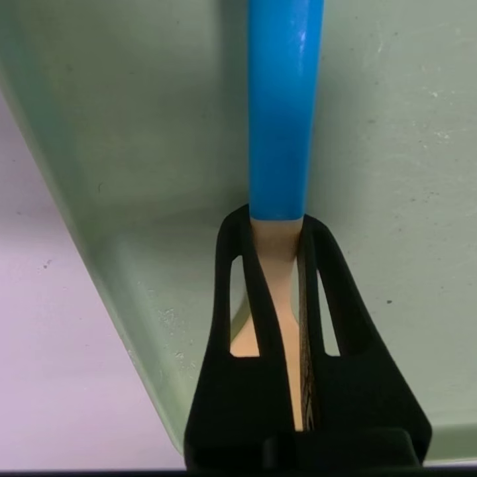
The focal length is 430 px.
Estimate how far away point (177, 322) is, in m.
0.151
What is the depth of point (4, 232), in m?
0.134
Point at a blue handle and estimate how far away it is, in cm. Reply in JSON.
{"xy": [285, 20], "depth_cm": 8.0}
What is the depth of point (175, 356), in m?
0.161
